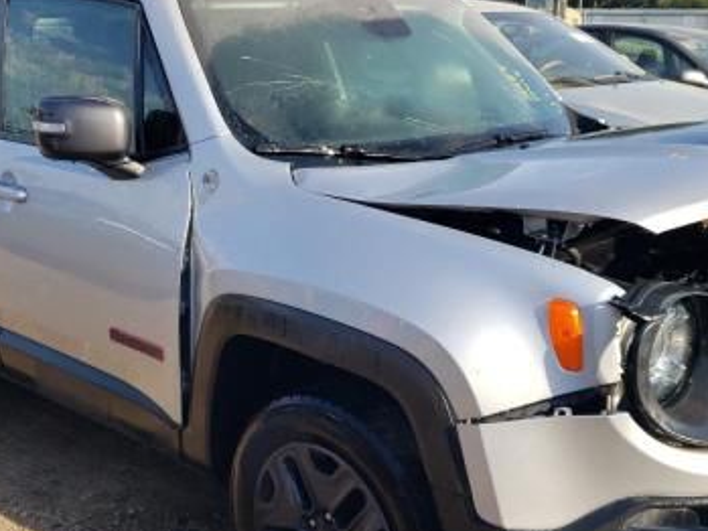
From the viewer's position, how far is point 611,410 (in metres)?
2.26

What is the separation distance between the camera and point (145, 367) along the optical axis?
315 centimetres

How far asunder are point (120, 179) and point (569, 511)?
167 centimetres

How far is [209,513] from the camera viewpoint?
373cm

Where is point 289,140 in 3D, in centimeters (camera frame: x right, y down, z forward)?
(-19, -36, 300)

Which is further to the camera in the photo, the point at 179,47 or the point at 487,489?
the point at 179,47

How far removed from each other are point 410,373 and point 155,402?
113 cm

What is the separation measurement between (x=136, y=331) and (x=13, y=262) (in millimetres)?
741

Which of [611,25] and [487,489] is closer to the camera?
[487,489]

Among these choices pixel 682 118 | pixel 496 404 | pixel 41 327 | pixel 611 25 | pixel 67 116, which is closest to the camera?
pixel 496 404

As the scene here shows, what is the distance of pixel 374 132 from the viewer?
3.16 metres

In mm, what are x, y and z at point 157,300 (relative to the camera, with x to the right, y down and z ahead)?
(-572, 103, 3031)

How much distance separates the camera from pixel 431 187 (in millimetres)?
2626

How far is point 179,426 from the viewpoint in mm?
3078

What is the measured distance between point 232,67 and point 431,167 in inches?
28.1

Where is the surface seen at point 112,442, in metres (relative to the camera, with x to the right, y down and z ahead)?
(-1.02, 0.75, 4.37)

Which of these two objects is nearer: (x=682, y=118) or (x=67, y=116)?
(x=67, y=116)

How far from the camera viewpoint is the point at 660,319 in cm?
226

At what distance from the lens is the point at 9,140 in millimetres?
3679

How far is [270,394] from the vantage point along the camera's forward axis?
118 inches

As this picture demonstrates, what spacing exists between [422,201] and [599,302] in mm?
518

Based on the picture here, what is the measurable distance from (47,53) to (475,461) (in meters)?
2.23

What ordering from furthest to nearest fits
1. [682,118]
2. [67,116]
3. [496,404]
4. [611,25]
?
[611,25] > [682,118] > [67,116] > [496,404]
